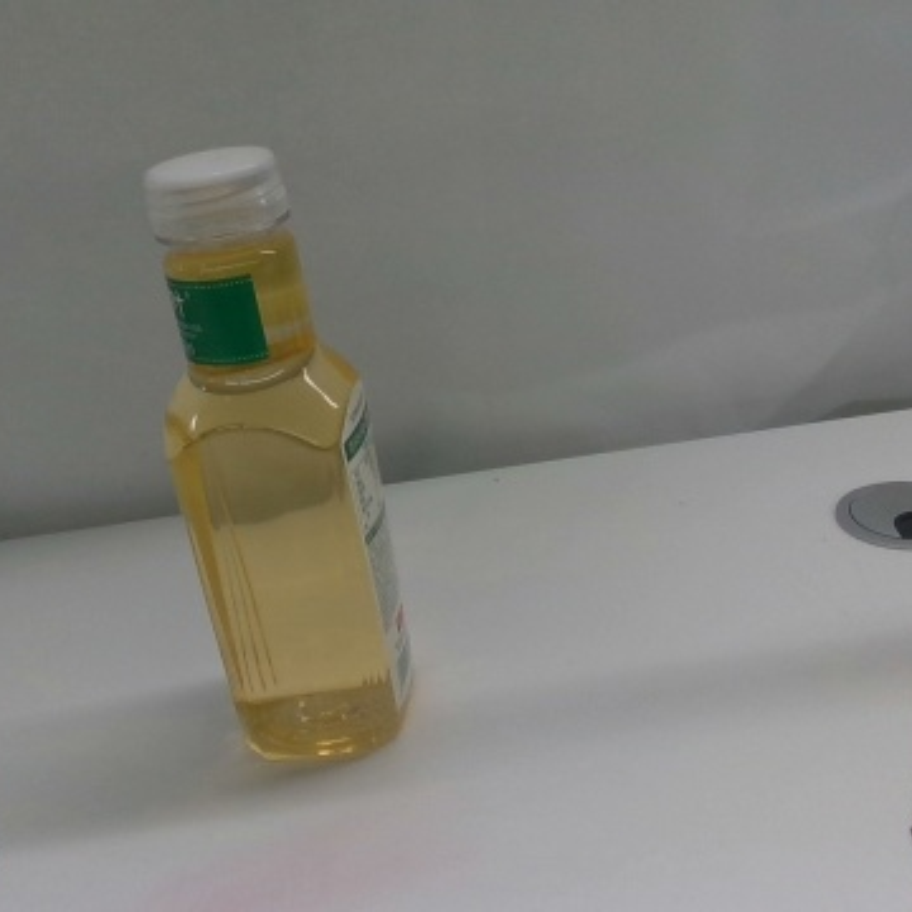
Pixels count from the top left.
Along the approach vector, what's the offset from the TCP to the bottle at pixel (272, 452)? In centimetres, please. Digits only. 21.3
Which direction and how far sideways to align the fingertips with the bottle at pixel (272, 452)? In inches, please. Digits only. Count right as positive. -1.9
